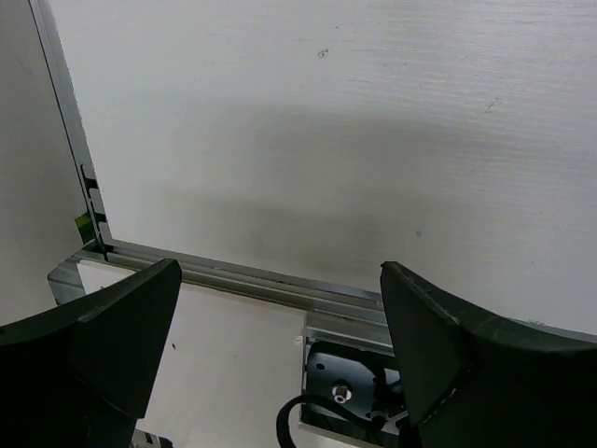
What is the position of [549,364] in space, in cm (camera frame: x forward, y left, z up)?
(5.1, -3.6, -1.9)

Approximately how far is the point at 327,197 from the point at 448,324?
127 mm

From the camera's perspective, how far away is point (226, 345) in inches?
11.25

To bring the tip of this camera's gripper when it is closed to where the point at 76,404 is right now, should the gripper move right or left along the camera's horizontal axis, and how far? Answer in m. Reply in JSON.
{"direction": "left", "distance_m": 0.043}

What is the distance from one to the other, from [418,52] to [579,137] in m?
0.078

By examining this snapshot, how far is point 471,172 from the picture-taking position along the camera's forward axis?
17.4cm

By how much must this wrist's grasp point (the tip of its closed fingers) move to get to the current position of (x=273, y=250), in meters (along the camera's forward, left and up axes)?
(0.083, 0.006, 0.002)

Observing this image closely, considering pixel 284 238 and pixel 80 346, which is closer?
pixel 80 346

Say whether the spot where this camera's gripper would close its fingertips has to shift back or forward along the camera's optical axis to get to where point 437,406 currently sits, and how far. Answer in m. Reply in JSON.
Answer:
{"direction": "back", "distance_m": 0.058}

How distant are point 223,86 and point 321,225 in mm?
93

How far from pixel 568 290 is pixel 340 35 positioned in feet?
0.564

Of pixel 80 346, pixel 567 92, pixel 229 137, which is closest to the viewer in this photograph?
pixel 80 346

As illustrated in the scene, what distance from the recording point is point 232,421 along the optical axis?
0.335m

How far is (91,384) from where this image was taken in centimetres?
8.8

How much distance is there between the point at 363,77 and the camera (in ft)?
0.553

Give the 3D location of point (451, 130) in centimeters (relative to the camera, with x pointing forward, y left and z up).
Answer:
(16.8, -7.4, 4.5)

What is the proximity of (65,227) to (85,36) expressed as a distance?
0.172 m

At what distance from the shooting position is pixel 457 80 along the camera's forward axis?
15.8 centimetres

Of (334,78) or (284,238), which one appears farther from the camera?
(284,238)

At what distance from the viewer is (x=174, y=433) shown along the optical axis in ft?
1.244

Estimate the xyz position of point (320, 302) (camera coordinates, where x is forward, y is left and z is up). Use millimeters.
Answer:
(248, -20, -51)

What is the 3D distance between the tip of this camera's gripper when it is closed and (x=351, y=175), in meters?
0.072

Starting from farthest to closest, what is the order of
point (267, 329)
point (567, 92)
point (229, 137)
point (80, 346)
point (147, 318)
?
point (267, 329) > point (229, 137) > point (567, 92) > point (147, 318) > point (80, 346)

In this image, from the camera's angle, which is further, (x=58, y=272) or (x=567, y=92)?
(x=58, y=272)

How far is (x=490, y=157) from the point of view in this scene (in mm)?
169

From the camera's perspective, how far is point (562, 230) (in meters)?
0.174
